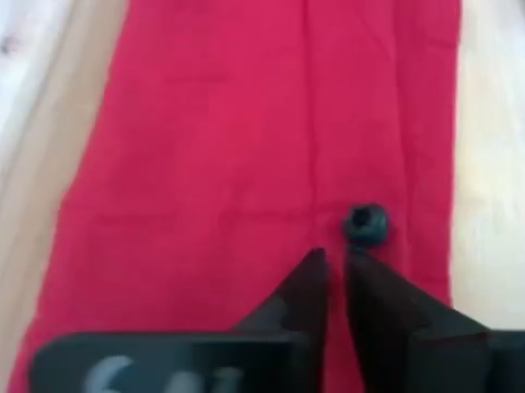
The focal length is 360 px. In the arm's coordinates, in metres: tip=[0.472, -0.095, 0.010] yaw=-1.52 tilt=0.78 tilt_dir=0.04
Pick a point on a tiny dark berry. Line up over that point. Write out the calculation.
Tiny dark berry: pixel (365, 223)
Where the gripper would land: (330, 267)
Error right in the image ≈ 0.011 m
Error up in the image ≈ 0.012 m
Image right, in the arm's axes = (cos(yaw), sin(yaw)) = (cos(-1.52), sin(-1.52)) = (0.051, -0.999)
Image up, in the arm's axes = (-sin(yaw), cos(yaw)) = (0.999, 0.051)
Move = error right × image right + error up × image up = 0.011 × (0.051, -0.999) + 0.012 × (0.999, 0.051) = (0.013, -0.010) m
New position = tip + move = (0.472, -0.095) + (0.013, -0.010) = (0.485, -0.105) m
Length of the move = √(0.013² + (-0.010)²) = 0.016 m
Already lined up (within 0.02 m)? 0.016 < 0.02, so yes
